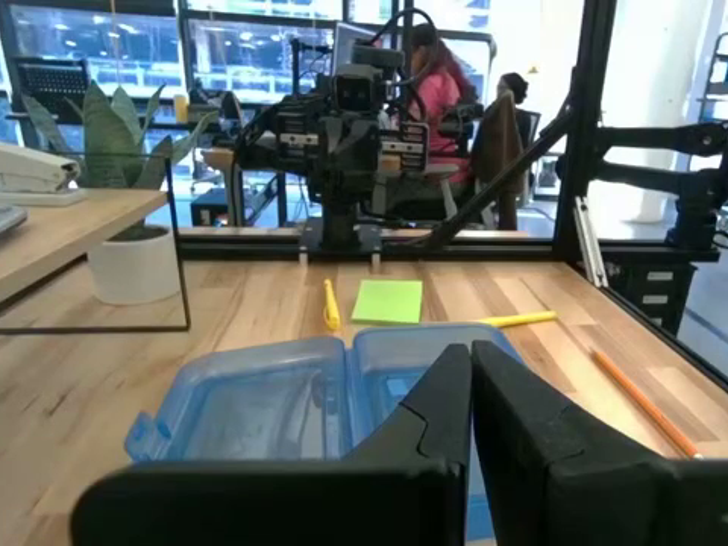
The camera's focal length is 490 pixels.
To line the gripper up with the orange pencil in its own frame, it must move eight inches down.
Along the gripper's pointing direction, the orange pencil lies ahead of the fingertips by nine inches.
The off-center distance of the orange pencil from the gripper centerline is seven inches right.
